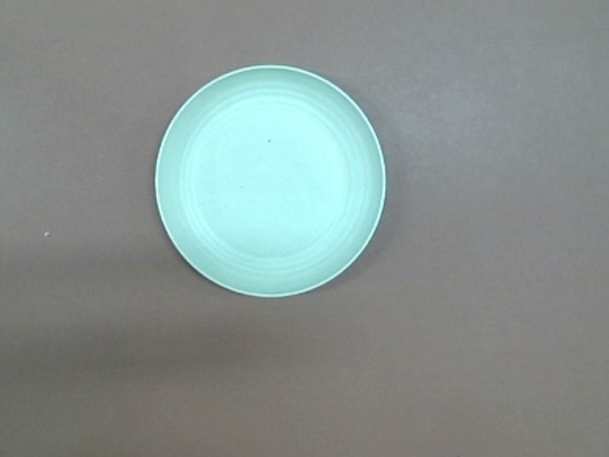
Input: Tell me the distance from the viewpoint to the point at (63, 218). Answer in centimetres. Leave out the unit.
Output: 62.2
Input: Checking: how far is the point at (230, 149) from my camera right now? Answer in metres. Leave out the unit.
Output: 0.609
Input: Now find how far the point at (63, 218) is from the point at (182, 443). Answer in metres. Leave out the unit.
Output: 0.270
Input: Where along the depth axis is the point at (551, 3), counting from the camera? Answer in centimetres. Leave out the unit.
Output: 60.0
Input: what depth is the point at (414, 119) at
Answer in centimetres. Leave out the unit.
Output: 61.1
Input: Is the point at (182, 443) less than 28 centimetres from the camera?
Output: No
